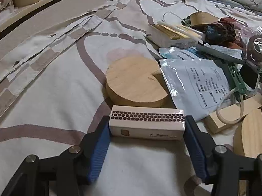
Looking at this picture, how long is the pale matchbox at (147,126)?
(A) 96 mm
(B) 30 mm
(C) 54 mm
C
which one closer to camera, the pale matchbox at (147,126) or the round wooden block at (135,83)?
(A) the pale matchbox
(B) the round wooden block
A
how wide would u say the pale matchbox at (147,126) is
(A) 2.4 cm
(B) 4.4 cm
A
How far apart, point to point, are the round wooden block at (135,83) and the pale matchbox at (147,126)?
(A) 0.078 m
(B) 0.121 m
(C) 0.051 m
C
